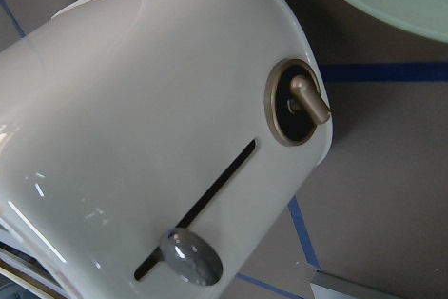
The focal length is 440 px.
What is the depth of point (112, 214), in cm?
14.8
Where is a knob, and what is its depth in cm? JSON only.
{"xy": [303, 103], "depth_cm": 19.1}
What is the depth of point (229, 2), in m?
0.189
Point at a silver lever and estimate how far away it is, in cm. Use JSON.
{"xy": [190, 257], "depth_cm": 14.0}
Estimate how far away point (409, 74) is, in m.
0.202
